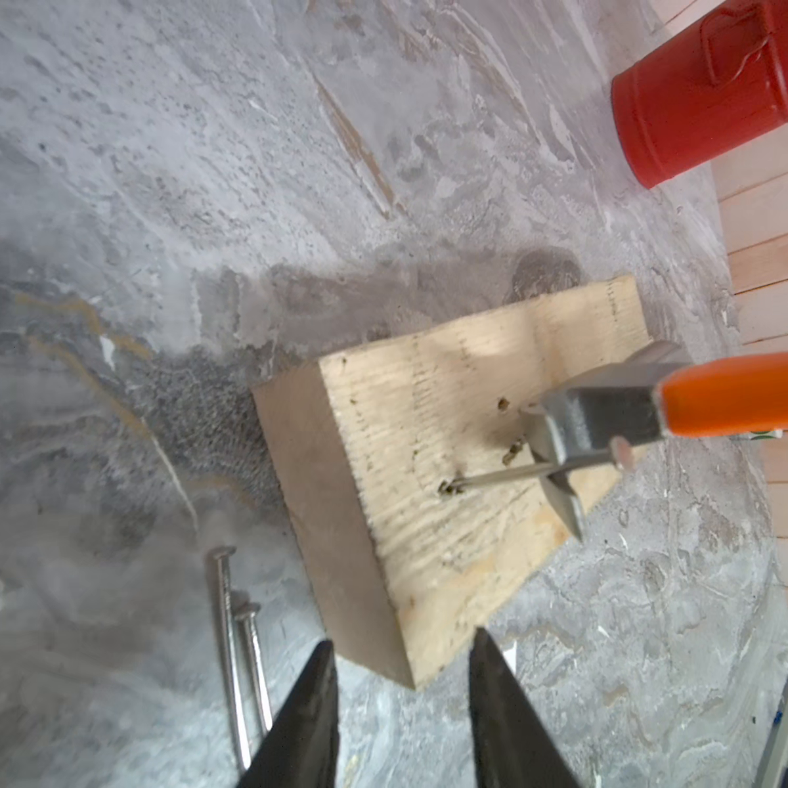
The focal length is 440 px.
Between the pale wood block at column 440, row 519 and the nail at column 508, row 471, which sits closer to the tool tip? the pale wood block
